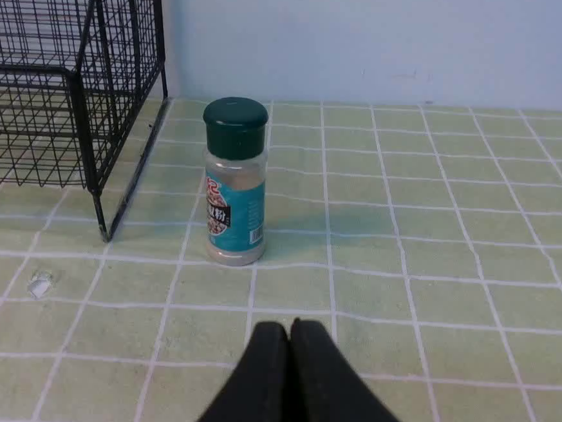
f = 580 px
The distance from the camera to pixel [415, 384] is 13.0 in.
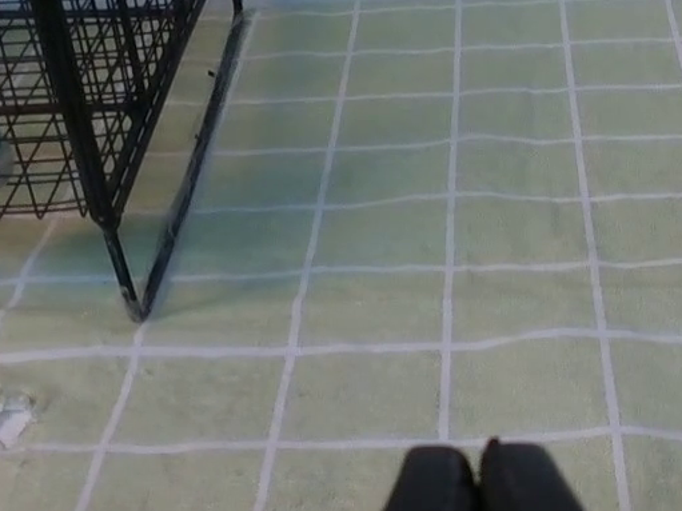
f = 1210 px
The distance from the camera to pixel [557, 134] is 20.0 in.
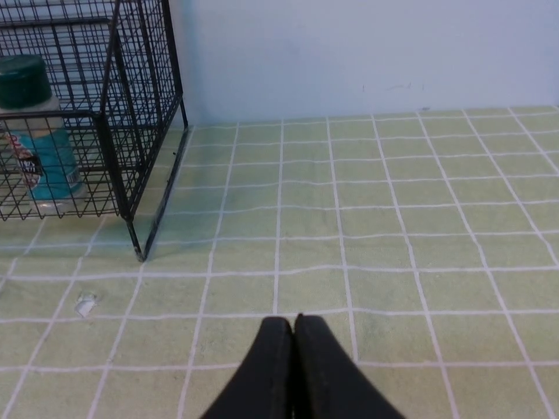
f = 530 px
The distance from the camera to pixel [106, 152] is 13.9 in.
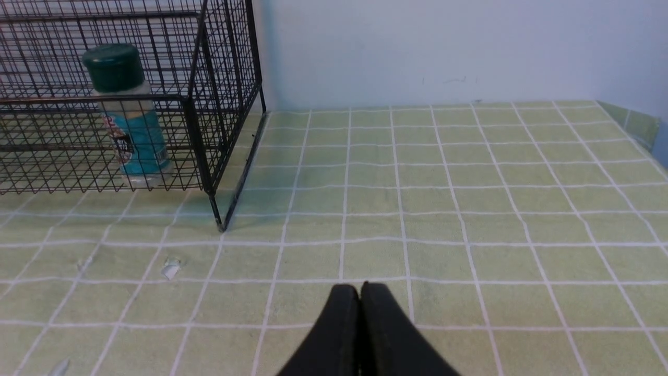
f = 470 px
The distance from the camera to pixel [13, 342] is 12.6 in.
